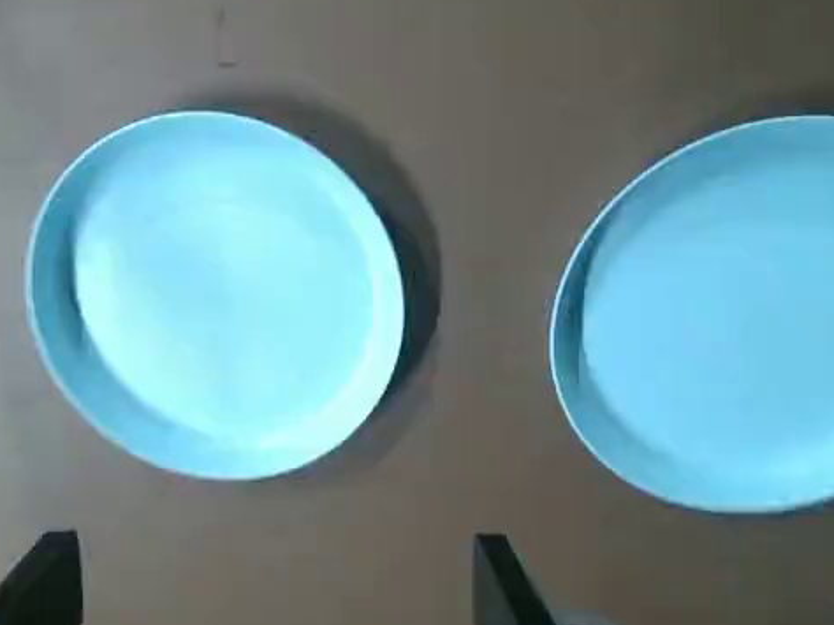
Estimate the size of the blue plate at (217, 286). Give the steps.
Actual span: about 18.7 cm
Edge pixels: (42, 209), (388, 382)
Span in pixels = sqrt((388 - 42)^2 + (382 - 209)^2) = 387 px
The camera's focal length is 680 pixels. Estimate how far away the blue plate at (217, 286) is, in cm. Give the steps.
Depth = focal length * actual span / span in pixels = 680 * 18.7 / 387 = 32.9 cm
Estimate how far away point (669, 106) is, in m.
0.29
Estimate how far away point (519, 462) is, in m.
0.35
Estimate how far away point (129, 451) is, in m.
0.36
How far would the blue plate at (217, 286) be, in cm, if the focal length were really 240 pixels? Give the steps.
Depth = focal length * actual span / span in pixels = 240 * 18.7 / 387 = 11.6 cm
